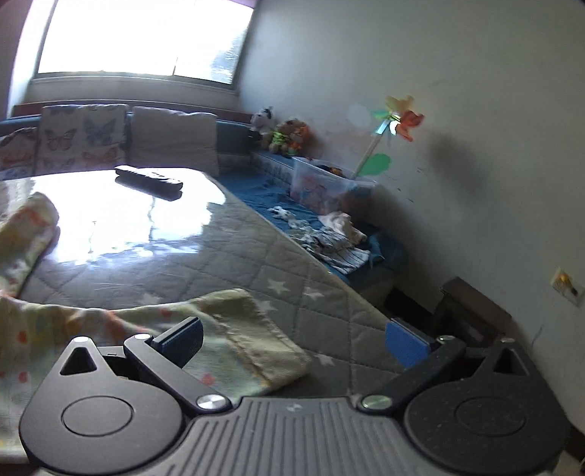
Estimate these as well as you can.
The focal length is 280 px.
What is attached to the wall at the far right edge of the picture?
It is an electrical socket or switch plate.

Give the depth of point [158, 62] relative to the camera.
201.5 centimeters.

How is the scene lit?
Bright daylight comes in through the window at the back, while the wall on the right is dimmer.

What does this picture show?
It shows an indoor room seen past a black gripper, with a large cloth-covered surface, a crumpled patterned cloth, cushions, a plastic bin and a bright window in the background.

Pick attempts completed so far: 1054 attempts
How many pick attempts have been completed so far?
1054 attempts have been completed so far.

